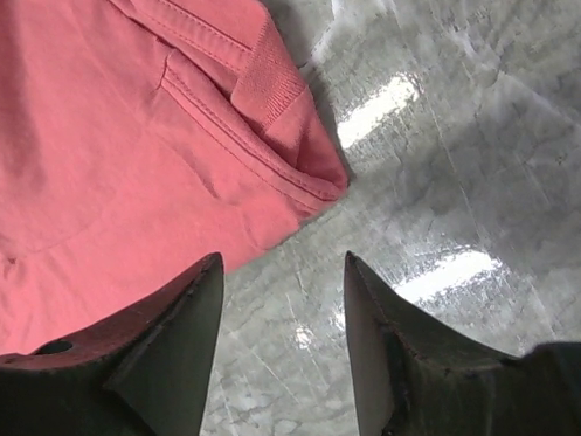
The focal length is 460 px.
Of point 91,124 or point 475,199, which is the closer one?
point 475,199

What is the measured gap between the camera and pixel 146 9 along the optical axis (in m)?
0.191

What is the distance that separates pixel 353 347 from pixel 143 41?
158 mm

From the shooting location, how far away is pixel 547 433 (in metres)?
0.034

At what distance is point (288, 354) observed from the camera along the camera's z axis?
0.728 ft

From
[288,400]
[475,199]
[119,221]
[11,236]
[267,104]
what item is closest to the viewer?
[475,199]

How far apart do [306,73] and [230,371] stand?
0.164 meters

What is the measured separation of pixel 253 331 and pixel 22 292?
22.2 cm

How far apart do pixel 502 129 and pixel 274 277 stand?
115 mm

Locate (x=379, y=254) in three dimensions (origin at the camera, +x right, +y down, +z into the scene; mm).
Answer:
(34, 14, 176)

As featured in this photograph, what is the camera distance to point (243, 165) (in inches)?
7.25

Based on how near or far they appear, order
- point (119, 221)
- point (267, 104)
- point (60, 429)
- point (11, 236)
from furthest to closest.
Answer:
point (11, 236), point (119, 221), point (267, 104), point (60, 429)

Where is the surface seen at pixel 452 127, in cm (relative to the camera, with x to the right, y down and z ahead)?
(5.2, -2.9, 14.6)

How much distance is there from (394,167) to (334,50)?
0.149 ft

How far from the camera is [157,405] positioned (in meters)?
0.085

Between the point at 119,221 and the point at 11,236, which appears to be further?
the point at 11,236

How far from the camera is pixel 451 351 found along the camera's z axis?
0.073 meters

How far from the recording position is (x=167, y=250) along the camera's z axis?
0.242 m

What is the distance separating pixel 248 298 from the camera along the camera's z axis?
223 mm

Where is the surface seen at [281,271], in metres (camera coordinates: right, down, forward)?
(-0.004, 0.024, 0.206)

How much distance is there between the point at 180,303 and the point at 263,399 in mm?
162

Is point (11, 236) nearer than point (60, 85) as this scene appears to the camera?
No

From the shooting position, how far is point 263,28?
0.160 meters
